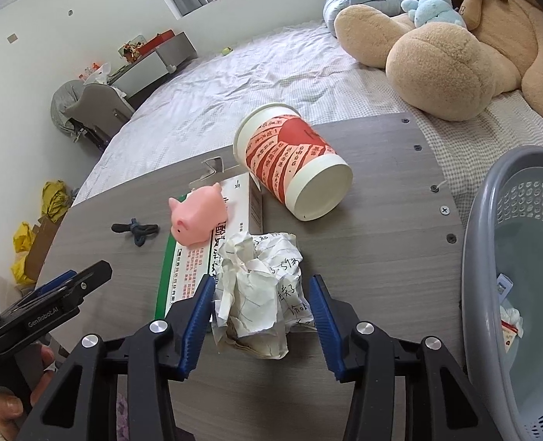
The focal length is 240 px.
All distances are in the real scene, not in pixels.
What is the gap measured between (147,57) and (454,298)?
5.421ft

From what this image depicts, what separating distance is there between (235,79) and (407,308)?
0.876 m

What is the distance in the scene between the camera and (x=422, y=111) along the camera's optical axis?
0.350 metres

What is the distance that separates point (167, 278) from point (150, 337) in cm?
10.7

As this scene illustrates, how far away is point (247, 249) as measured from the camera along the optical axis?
10.8 centimetres

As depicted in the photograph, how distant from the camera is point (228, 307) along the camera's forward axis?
0.092 m

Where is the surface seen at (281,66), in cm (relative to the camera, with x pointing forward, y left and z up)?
(68.7, -4.1, 52.6)

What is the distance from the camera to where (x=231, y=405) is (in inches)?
4.88

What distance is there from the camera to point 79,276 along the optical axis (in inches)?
5.42

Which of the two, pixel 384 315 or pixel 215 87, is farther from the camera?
pixel 215 87

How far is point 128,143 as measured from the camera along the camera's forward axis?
819 millimetres

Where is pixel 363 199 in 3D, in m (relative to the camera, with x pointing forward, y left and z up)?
(0.180, -0.074, 0.017)

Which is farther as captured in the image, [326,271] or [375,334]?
[326,271]

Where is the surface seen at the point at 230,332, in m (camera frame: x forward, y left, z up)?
(0.097, 0.018, -0.050)

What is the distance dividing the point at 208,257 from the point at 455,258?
175 mm

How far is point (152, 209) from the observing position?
28.5 centimetres

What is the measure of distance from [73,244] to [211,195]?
0.403 meters

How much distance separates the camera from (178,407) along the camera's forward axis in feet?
0.429

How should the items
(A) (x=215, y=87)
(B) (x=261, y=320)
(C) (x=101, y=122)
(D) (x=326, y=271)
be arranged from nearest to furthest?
(B) (x=261, y=320) → (D) (x=326, y=271) → (A) (x=215, y=87) → (C) (x=101, y=122)

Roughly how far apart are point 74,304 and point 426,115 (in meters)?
0.545

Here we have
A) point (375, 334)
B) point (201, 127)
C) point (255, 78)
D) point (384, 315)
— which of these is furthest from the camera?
point (255, 78)

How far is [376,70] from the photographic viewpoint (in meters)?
0.489

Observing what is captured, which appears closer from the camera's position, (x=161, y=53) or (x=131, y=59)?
(x=161, y=53)
